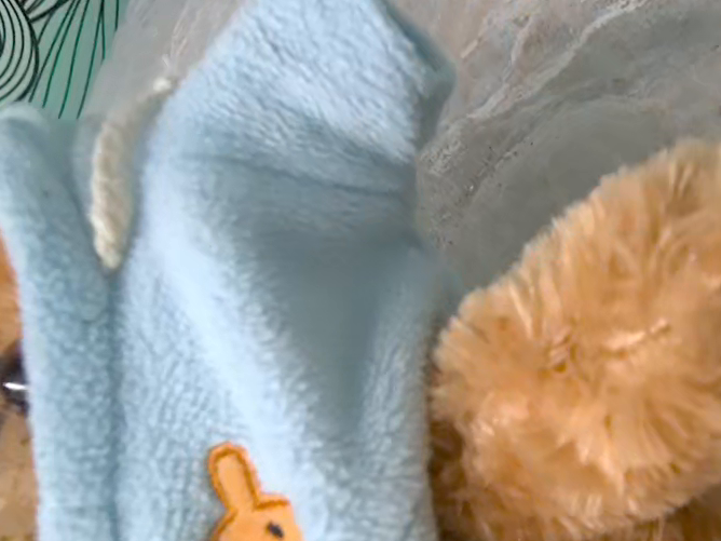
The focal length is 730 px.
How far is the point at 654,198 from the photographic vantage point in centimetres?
9.5

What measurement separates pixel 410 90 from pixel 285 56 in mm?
24

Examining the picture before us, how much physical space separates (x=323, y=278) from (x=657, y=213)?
2.45 inches

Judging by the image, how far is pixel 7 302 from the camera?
0.165 meters

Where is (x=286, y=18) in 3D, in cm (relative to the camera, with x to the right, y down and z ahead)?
(-1.1, -4.2, 14.8)

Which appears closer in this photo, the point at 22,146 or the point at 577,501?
the point at 577,501

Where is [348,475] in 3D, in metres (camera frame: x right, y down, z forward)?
(-0.001, 0.030, 0.114)

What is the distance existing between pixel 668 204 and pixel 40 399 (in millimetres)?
114

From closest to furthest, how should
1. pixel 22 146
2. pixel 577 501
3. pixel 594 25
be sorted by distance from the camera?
pixel 577 501, pixel 22 146, pixel 594 25

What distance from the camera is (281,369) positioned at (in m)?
0.123

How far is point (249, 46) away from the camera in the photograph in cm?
15.0

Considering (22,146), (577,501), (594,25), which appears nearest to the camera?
(577,501)

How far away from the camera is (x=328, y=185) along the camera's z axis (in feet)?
0.491

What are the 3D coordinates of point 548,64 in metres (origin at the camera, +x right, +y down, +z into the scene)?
(0.085, -0.084, 0.327)

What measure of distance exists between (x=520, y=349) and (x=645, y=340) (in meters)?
0.020

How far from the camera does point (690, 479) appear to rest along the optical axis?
96mm

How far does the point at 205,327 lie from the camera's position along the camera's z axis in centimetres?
13.3

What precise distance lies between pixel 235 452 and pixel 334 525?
0.028 m

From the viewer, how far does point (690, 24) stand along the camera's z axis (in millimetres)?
278

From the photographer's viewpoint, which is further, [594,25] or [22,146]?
[594,25]

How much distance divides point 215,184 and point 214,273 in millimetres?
17

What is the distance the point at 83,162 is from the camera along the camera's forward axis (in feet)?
0.498

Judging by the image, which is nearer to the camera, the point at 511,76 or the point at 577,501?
the point at 577,501
